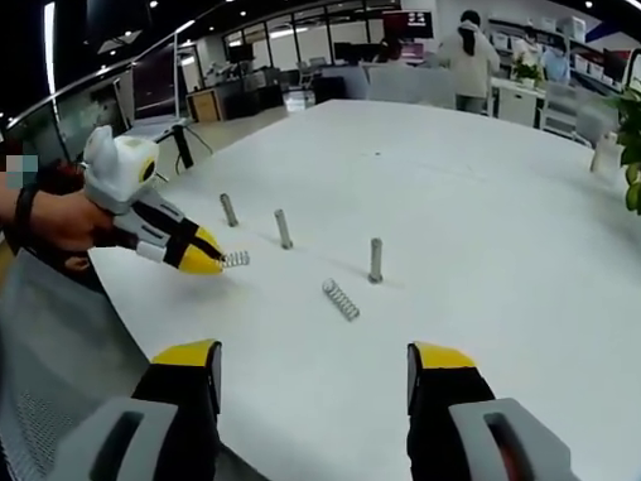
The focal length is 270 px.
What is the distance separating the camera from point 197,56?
4645mm

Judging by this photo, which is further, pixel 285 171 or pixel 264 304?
pixel 285 171

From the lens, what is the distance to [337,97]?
4.311m

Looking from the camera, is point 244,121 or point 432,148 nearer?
point 432,148

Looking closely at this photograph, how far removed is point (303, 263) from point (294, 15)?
6.559m

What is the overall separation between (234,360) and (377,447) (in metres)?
0.162

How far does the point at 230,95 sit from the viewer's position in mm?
4430

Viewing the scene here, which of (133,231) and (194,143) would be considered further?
(194,143)

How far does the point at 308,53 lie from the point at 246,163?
5869 mm

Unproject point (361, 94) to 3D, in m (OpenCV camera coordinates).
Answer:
(0.724, -2.483, 4.038)

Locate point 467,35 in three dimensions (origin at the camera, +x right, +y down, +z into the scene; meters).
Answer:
(1.283, -1.709, 1.510)

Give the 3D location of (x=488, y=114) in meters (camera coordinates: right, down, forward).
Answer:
(1.703, -1.233, 2.067)

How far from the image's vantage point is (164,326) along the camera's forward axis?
27.8 centimetres

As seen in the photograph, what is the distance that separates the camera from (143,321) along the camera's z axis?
28.5cm

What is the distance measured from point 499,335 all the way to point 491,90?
2.760 metres

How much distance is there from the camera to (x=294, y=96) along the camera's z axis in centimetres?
486.5

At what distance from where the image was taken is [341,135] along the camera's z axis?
72.0 centimetres

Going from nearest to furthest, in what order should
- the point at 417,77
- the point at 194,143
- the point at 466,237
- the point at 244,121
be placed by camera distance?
the point at 466,237 < the point at 417,77 < the point at 194,143 < the point at 244,121

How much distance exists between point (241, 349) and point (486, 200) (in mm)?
440

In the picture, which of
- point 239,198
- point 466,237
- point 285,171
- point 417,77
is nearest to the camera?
point 466,237

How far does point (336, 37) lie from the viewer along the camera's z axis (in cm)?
465.8

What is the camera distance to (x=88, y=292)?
0.303 m

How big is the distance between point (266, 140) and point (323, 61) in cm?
557.7
